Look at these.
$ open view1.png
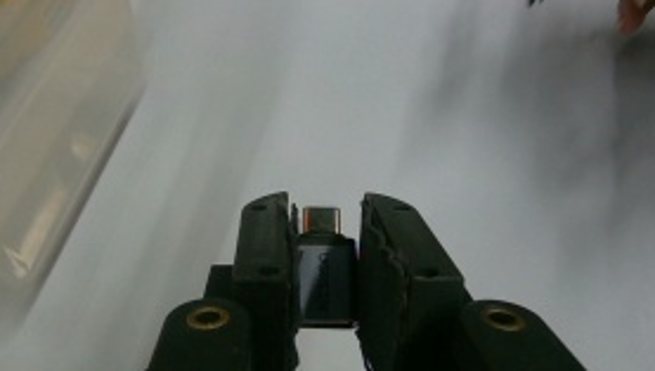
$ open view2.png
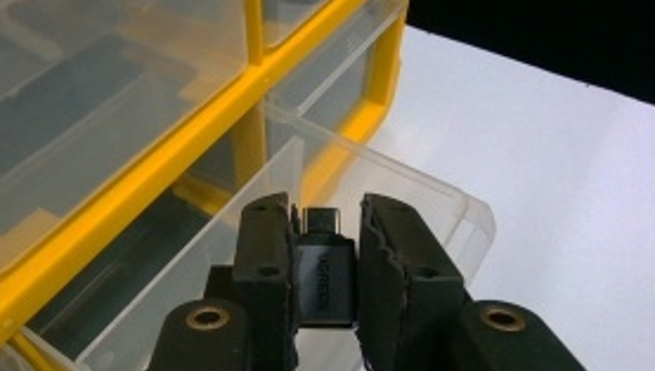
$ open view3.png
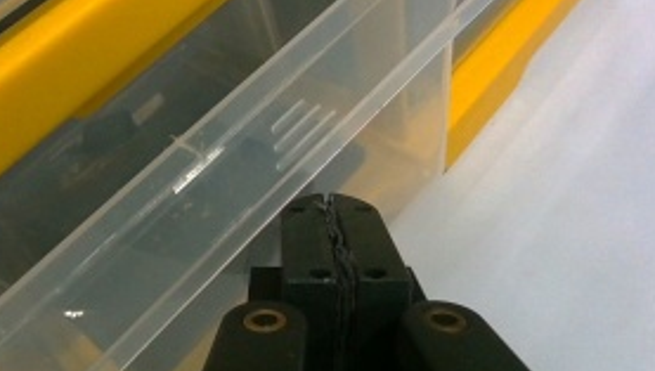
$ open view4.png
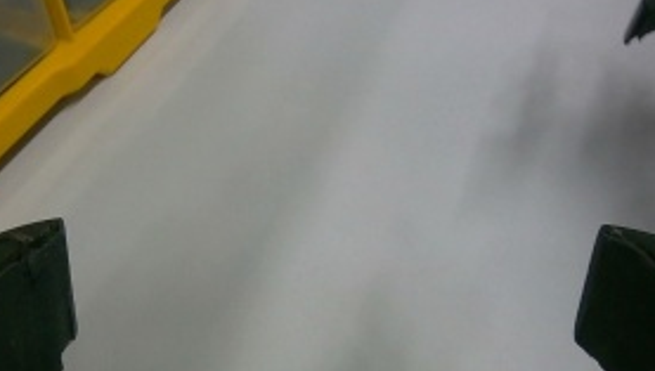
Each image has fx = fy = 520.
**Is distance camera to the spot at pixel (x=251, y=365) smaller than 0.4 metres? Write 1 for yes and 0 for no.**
1

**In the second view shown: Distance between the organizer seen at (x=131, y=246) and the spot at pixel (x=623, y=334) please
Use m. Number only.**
0.251

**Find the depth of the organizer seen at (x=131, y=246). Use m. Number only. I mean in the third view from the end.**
0.257

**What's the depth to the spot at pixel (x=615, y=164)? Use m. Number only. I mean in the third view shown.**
0.181

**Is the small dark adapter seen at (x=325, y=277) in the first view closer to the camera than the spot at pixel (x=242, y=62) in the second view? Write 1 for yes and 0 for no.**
1

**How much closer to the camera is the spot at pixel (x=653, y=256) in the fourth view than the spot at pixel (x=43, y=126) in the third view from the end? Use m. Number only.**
0.039

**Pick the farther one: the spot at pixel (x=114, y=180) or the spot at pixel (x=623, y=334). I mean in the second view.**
spot at pixel (x=623, y=334)

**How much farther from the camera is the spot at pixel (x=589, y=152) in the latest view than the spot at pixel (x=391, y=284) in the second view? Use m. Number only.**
0.182

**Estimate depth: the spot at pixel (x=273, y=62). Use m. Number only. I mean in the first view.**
0.268

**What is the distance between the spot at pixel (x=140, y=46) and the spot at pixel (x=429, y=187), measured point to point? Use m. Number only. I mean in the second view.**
0.104

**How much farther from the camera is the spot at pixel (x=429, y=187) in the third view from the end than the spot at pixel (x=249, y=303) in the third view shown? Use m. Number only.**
0.110

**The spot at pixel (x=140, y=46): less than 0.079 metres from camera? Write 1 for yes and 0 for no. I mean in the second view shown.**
0

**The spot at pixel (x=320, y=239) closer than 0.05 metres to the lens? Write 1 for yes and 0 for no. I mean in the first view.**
0

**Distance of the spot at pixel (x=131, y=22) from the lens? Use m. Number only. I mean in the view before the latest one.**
0.075

